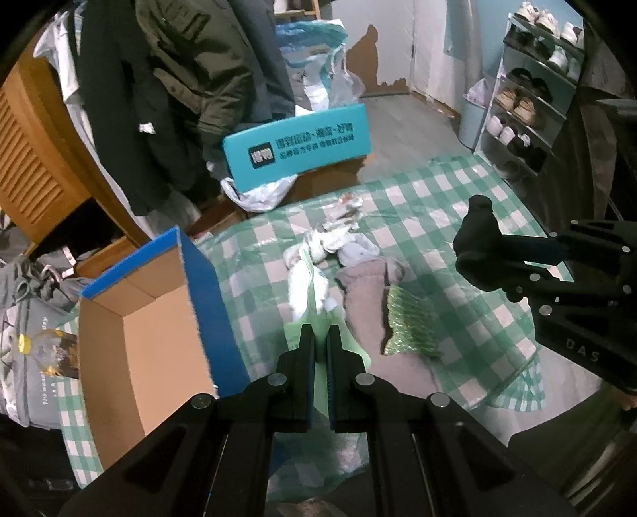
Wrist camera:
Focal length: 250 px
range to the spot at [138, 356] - 305 mm
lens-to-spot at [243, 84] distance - 358 mm
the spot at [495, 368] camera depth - 242 mm
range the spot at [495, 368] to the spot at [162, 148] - 749 mm
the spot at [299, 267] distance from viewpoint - 315 mm
